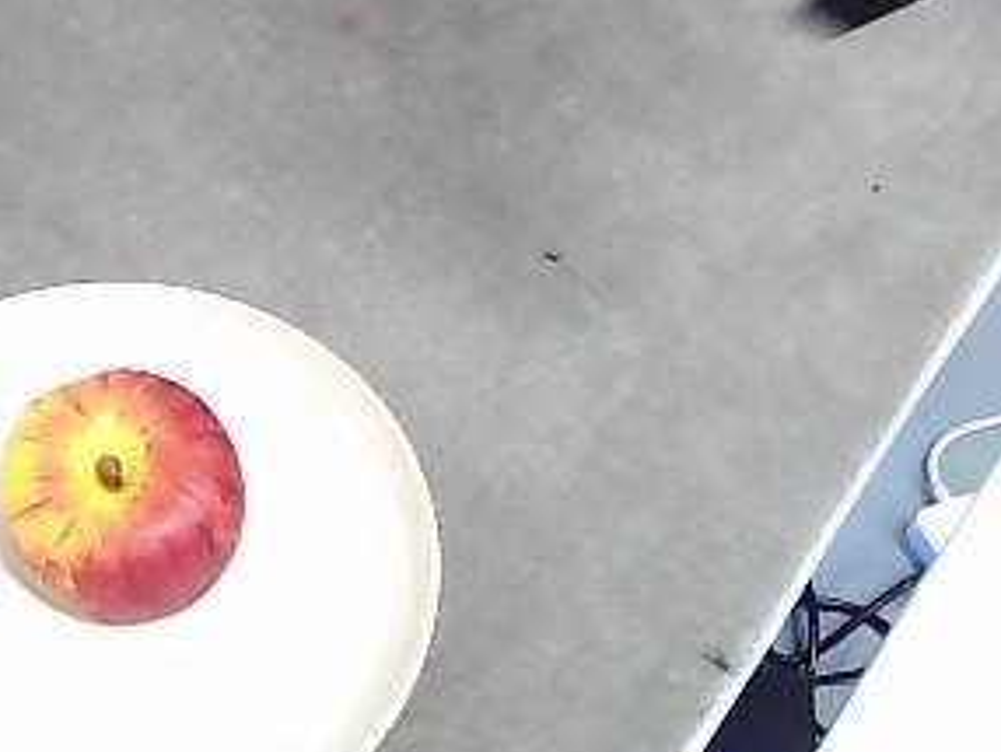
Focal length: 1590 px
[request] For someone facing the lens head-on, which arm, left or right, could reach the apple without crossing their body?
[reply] Right.
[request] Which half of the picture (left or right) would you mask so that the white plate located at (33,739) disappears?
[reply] Left.
